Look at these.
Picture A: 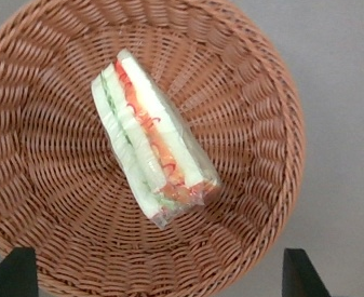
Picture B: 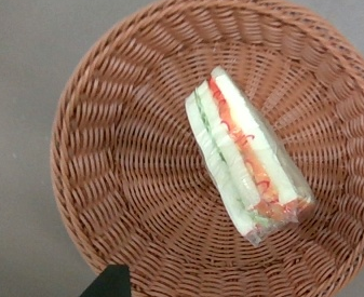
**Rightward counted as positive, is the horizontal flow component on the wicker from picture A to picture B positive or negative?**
positive

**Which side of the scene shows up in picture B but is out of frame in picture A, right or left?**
left

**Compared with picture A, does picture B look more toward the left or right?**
left

